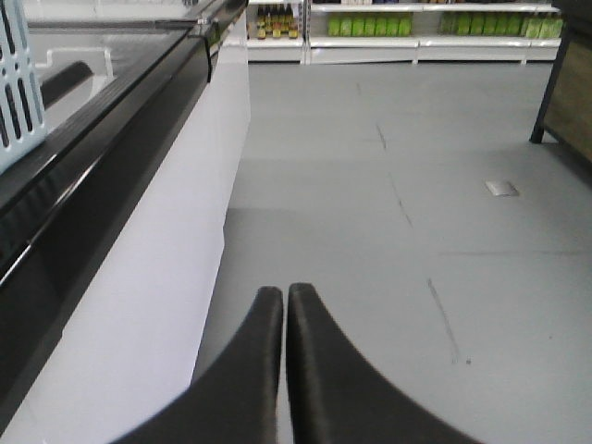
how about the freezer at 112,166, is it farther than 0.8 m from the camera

nope

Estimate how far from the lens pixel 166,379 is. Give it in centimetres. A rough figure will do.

Maybe 64 cm.

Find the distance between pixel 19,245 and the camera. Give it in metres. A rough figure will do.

I'd estimate 0.28 m.

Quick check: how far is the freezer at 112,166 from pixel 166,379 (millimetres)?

Looks like 367 mm.

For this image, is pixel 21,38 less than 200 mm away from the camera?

nope

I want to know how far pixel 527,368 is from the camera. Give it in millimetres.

Estimated at 1224 mm.

